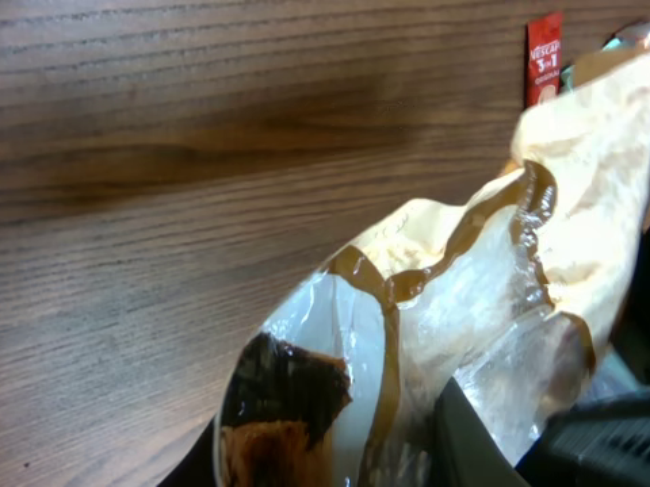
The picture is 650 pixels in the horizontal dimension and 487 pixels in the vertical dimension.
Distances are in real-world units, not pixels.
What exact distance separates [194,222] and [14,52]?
90mm

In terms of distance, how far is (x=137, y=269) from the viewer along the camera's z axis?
0.197m

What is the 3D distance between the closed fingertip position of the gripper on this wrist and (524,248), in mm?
65

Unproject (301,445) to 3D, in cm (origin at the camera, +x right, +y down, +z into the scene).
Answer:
(-0.4, 3.7, 7.9)

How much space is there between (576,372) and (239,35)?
17.7cm

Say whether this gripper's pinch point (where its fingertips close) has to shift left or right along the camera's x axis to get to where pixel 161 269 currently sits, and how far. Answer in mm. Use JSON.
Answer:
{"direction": "left", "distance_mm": 76}

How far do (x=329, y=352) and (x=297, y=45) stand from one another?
0.520ft

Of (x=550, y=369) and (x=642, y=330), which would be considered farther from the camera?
(x=642, y=330)

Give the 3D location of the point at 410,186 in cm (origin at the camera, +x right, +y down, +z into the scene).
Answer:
(5.4, -3.6, 27.7)

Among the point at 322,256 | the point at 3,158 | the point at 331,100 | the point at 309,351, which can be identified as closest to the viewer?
the point at 309,351

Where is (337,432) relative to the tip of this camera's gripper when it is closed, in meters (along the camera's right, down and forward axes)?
(0.002, 0.001, -0.014)

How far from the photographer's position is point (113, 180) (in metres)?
0.177

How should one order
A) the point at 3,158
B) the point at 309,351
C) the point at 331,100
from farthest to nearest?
the point at 331,100 → the point at 3,158 → the point at 309,351

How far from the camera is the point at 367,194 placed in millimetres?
258

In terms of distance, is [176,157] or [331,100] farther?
[331,100]

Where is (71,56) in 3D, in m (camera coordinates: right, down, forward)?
(-0.088, -0.065, 0.152)

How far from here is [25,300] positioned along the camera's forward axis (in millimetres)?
176

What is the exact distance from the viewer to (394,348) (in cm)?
9.1

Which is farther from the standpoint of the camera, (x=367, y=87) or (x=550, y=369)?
(x=367, y=87)

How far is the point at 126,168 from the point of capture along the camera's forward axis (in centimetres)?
17.8

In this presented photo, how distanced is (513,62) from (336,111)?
14.4cm

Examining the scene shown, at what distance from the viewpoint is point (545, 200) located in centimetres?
12.0

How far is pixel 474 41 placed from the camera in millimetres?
258

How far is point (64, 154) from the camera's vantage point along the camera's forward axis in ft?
0.535

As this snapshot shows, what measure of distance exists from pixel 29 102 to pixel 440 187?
0.752ft

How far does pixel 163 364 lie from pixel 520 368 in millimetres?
174

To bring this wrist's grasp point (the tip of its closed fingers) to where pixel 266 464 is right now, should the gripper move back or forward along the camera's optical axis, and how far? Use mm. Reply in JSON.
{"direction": "back", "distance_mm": 30}
